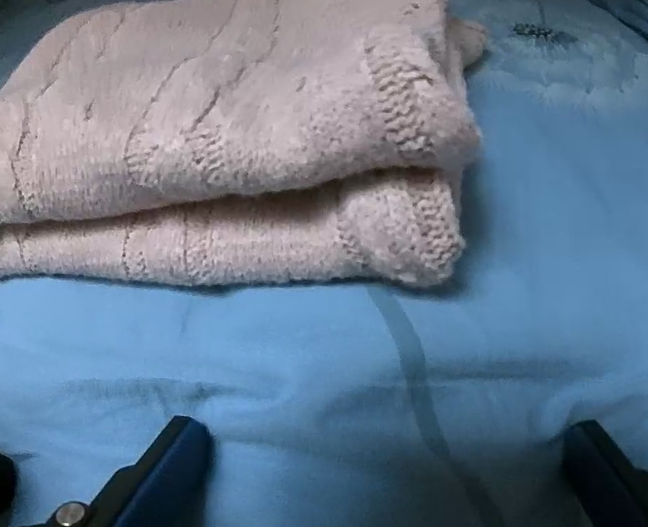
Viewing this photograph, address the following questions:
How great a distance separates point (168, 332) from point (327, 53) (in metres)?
0.09

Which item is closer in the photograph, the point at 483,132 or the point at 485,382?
the point at 485,382

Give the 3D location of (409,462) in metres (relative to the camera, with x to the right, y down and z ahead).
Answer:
(0.019, 0.046, 0.091)

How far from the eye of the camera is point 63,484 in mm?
94

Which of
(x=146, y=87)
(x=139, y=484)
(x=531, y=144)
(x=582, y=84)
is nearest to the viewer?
(x=139, y=484)

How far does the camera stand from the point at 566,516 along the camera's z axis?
0.254ft

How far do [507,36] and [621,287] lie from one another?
0.715 feet

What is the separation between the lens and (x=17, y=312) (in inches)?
5.27

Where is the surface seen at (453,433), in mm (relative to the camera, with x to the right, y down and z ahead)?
(30, 41, 93)

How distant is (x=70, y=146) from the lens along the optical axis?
4.43 inches

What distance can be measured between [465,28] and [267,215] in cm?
16.5

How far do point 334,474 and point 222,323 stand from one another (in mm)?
54

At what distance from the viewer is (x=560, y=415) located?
9.1 centimetres

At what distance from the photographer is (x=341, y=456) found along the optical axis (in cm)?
9.3

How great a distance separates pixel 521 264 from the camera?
12.2 cm

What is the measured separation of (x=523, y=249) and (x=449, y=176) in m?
0.05

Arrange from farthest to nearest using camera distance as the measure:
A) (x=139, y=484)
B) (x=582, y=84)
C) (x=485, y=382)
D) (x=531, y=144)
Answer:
(x=582, y=84)
(x=531, y=144)
(x=485, y=382)
(x=139, y=484)

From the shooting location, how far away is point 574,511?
7.8 cm

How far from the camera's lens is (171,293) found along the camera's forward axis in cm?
13.1

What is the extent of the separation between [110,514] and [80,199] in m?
0.09

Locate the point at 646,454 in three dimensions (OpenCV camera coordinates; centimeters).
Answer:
(8.4, 5.0, 8.0)

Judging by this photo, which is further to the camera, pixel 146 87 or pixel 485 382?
pixel 146 87

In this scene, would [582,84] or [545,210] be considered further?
[582,84]
